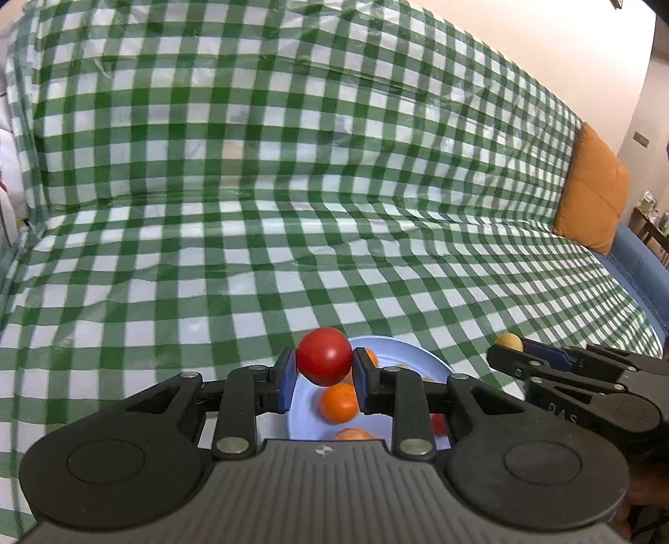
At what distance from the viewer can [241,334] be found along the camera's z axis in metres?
0.329

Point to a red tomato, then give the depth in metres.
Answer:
(324, 356), 0.142 metres

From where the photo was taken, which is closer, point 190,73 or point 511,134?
point 190,73

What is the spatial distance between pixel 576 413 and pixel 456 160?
2.079 feet

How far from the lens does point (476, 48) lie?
0.497 metres

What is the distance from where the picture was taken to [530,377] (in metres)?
0.150

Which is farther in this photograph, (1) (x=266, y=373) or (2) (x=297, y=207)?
(2) (x=297, y=207)

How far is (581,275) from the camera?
71.1 centimetres

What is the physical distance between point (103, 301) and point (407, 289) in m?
0.409

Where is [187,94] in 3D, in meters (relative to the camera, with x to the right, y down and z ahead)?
(-0.207, -0.276, 0.372)

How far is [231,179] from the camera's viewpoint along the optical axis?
483mm

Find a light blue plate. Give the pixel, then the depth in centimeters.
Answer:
(402, 350), 34.1 centimeters

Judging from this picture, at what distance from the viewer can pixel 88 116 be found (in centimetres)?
31.5

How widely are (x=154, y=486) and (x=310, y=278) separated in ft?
1.234

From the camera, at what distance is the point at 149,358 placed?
273mm

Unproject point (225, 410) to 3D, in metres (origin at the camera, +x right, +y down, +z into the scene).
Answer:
(-0.027, 0.035, 0.074)

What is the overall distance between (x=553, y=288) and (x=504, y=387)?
1.319ft

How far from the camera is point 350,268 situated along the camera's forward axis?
0.450m

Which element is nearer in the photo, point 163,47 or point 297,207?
point 163,47

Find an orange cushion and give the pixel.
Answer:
(594,205)
